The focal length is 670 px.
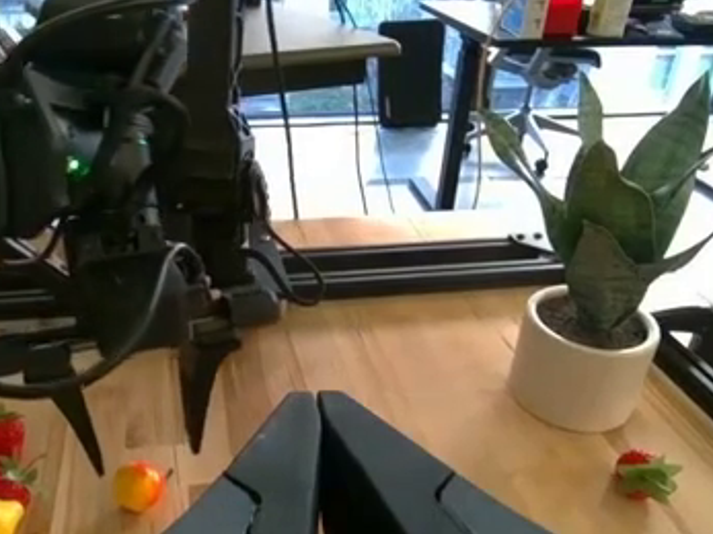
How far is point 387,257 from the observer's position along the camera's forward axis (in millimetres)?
713

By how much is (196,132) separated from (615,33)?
205.8 cm

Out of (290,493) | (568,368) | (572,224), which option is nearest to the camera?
(290,493)

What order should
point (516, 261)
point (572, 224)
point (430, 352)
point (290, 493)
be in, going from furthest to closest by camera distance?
1. point (516, 261)
2. point (430, 352)
3. point (572, 224)
4. point (290, 493)

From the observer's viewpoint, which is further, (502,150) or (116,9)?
(502,150)

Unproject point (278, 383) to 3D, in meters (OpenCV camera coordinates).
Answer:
(-0.065, 0.095, 0.535)

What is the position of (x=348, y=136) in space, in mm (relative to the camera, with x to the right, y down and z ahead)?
(-58, -699, 3643)

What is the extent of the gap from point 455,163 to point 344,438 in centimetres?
276.6

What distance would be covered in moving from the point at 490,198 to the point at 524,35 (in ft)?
2.787

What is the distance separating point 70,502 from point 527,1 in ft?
7.098

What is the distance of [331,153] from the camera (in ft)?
11.187

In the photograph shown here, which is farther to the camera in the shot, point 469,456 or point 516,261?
point 516,261

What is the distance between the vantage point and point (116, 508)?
407 mm

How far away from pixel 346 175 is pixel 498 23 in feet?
3.528

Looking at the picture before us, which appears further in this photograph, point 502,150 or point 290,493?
point 502,150

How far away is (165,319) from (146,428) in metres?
0.184

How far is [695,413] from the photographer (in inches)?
21.75

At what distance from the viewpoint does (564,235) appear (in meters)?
0.462

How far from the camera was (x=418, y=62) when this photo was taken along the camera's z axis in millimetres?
3482

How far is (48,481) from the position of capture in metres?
0.418

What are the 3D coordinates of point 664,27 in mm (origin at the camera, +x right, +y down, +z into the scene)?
(995, -782, 2371)

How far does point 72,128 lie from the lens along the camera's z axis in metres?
0.307

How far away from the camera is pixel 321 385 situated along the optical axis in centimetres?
53.8
